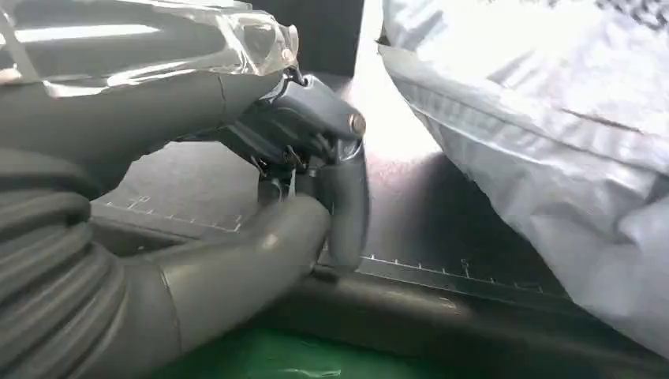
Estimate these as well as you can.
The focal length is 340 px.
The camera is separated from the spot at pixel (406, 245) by 15.0 centimetres.
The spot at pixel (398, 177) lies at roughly 18.8 centimetres from the camera.
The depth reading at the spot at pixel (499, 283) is 13.4 centimetres.
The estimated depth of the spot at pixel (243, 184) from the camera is 18.0 centimetres.
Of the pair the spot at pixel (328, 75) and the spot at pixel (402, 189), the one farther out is the spot at pixel (328, 75).
